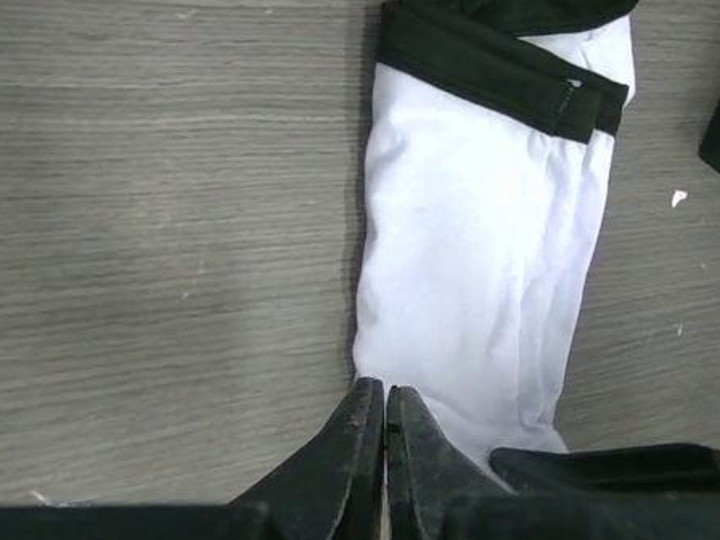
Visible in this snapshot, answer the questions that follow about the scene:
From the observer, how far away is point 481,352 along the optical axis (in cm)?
26.6

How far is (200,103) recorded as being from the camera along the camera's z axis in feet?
0.749

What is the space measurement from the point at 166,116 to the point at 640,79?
0.659ft

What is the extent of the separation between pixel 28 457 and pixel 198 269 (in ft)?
0.256

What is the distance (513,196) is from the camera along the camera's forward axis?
26.4 centimetres

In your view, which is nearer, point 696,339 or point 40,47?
point 40,47

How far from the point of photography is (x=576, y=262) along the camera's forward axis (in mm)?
281

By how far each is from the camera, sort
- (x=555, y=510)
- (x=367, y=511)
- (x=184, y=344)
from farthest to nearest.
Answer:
1. (x=184, y=344)
2. (x=367, y=511)
3. (x=555, y=510)

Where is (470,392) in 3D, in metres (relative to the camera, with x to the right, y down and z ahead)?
(0.043, 0.048, 0.266)

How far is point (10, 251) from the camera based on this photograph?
0.210 metres

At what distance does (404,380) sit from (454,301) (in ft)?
0.114

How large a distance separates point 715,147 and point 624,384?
0.379ft

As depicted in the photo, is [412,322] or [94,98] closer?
[94,98]

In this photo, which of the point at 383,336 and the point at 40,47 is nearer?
the point at 40,47

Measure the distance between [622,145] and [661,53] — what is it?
0.045 m

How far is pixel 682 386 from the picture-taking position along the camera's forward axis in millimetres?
327

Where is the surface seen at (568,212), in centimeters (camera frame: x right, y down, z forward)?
(8.3, -2.3, 27.4)

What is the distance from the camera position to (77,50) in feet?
0.699

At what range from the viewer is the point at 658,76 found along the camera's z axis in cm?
30.4

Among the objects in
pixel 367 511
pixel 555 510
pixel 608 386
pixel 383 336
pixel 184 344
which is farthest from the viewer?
pixel 608 386

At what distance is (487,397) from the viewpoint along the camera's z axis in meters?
0.268

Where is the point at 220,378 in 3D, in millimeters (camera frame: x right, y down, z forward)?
(-47, 37, 238)

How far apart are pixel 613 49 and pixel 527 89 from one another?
4.8 cm
